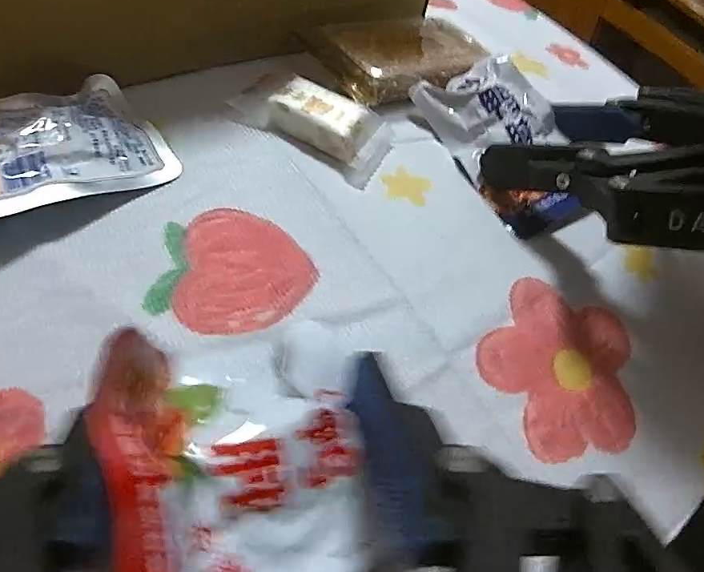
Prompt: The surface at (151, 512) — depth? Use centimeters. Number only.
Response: 7.7

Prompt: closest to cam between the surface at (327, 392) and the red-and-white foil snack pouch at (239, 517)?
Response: red-and-white foil snack pouch at (239, 517)

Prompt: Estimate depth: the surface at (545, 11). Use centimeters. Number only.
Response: 120.3

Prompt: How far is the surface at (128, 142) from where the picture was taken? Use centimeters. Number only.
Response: 16.3

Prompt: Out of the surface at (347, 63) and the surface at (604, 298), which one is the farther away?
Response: surface at (347, 63)

